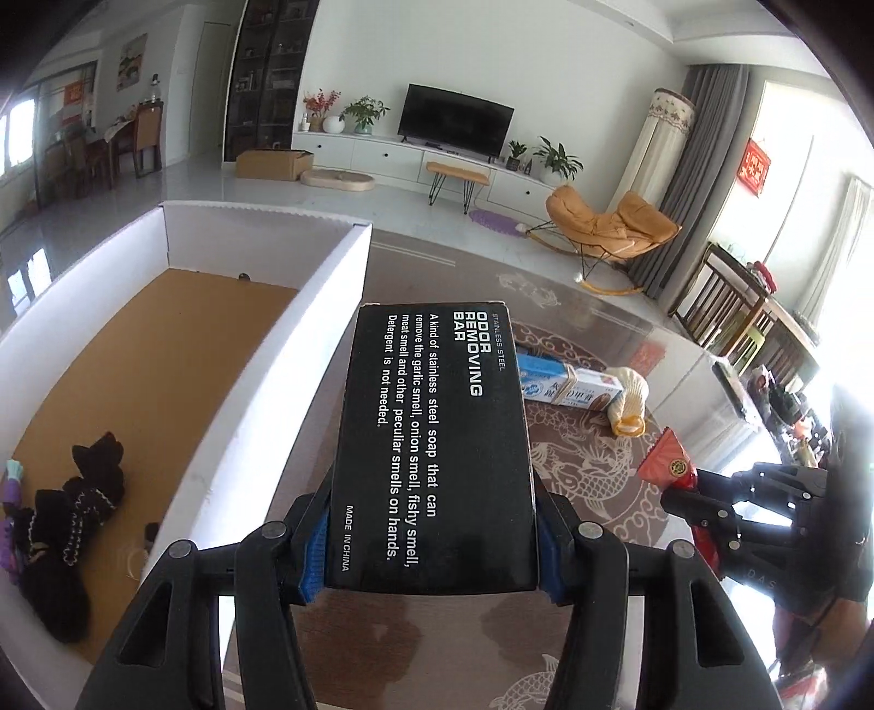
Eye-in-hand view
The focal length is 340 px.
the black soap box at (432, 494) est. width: 6cm
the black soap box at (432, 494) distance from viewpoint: 10cm
